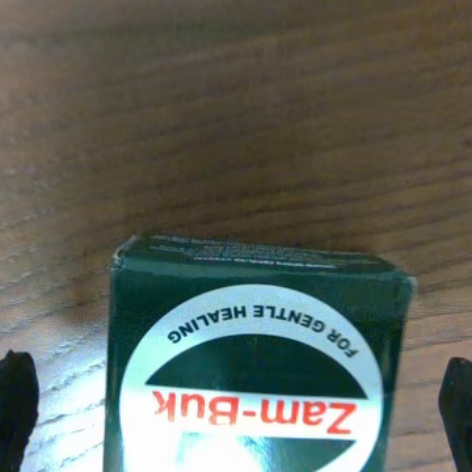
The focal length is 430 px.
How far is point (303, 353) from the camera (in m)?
0.087
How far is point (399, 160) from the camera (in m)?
0.108
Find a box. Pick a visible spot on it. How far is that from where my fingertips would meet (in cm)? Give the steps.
Where the fingertips would meet: at (236, 390), depth: about 9.5 cm
Box: at (257, 328), depth: about 8.6 cm
Forward = object depth - fingertip depth = 8.6 - 9.5 = -0.9 cm
Right of the fingertips: about 0.4 cm
Down from the fingertips: about -1.6 cm
Distance = sqrt(forward^2 + right^2 + down^2) = sqrt((-0.9)^2 + 0.4^2 + (-1.6)^2) = 1.9 cm
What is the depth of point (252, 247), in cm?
10.5
